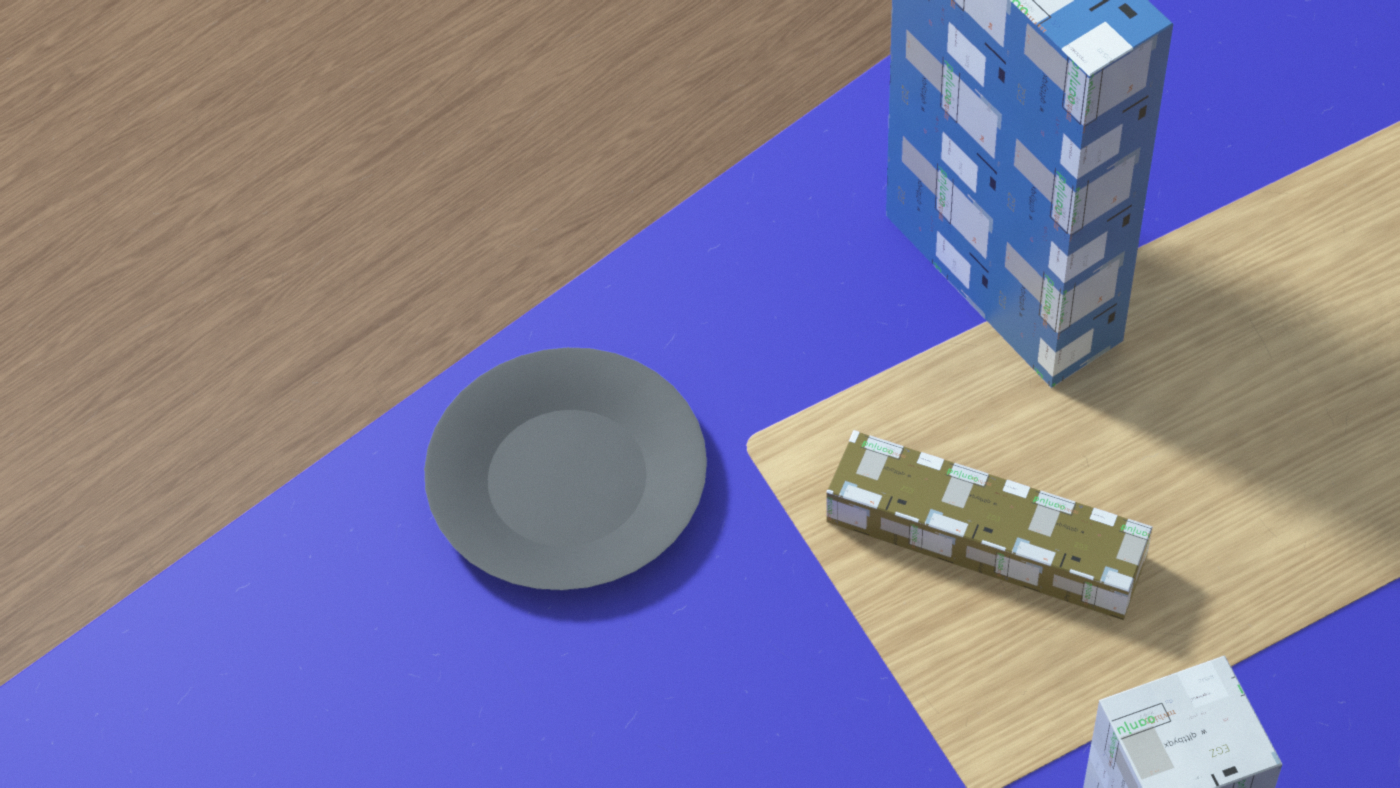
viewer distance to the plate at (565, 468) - 5.8 feet
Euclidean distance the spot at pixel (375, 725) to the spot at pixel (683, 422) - 0.9 feet
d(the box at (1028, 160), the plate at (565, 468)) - 1.2 feet
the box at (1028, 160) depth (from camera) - 5.4 feet
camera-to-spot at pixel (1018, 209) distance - 5.6 feet
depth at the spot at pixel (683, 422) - 5.8 feet
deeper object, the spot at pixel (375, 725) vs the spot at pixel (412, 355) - the spot at pixel (412, 355)
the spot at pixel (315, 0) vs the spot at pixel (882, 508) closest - the spot at pixel (882, 508)
